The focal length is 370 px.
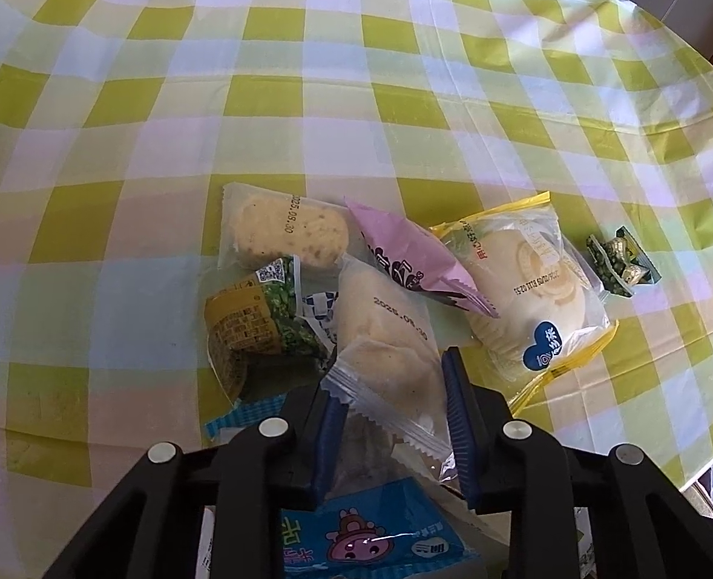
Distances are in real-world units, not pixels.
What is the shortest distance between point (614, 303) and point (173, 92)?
355mm

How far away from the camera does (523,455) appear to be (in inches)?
2.70

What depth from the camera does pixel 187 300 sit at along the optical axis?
16.4cm

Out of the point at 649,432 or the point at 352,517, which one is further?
the point at 649,432

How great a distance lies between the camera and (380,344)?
0.12 meters

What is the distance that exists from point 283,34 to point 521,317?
1.005 feet

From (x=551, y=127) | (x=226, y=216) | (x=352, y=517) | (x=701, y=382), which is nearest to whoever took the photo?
(x=352, y=517)

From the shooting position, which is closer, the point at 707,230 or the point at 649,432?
the point at 649,432

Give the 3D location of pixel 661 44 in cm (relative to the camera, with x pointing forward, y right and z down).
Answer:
(30.3, 42.1, -34.4)

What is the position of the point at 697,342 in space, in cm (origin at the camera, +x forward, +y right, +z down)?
(22.0, 29.2, 5.3)

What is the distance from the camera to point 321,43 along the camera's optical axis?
28.0 cm

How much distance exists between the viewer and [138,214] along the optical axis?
17.8cm

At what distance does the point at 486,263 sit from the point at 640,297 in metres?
0.17

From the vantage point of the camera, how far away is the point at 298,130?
0.23 m

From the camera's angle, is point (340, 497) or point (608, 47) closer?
point (340, 497)

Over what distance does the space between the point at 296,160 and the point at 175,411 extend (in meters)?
0.16

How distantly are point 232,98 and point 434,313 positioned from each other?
20.3 centimetres

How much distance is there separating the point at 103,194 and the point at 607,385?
12.78 inches

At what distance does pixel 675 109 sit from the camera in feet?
0.97

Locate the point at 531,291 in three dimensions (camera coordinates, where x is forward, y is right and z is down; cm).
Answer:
(15.4, 7.8, 0.2)

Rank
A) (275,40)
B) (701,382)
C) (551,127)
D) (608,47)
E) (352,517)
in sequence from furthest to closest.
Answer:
1. (608,47)
2. (551,127)
3. (275,40)
4. (701,382)
5. (352,517)

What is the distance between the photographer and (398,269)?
16.8cm

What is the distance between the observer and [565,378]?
0.598 ft
